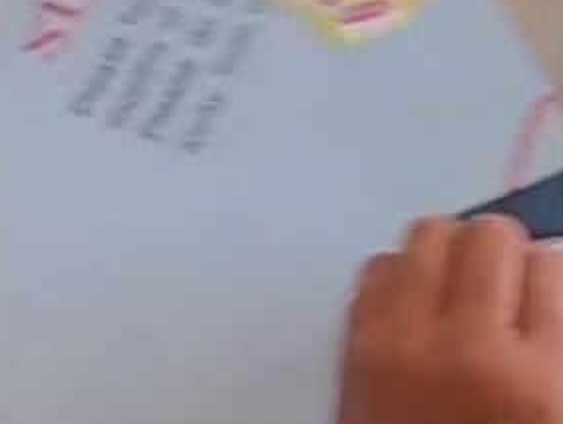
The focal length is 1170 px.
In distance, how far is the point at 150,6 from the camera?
1.864 feet

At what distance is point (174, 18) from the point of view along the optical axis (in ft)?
1.860

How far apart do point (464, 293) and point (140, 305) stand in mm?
216

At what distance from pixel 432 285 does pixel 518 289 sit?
2.6 centimetres

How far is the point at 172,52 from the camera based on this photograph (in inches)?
22.24

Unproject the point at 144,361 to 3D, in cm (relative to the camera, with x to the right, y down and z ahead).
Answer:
(-6.2, 6.7, 53.6)

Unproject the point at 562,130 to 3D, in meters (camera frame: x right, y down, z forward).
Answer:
(0.128, -0.037, 0.532)

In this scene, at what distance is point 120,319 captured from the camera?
537 mm

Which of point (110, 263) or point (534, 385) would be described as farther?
point (110, 263)

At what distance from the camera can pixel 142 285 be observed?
539 millimetres

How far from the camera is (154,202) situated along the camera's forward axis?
542 millimetres

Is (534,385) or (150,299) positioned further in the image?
(150,299)

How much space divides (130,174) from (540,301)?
24.3cm

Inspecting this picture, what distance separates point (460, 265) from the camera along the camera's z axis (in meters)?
0.365

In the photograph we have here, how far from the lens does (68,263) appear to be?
539mm

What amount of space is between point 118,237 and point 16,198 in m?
0.051

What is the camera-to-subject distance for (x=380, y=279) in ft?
1.235

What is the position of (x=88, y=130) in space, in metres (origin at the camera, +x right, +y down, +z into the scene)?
(-0.091, -0.039, 0.550)

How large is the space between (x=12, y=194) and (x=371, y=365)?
24.0cm

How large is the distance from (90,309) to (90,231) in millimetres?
35
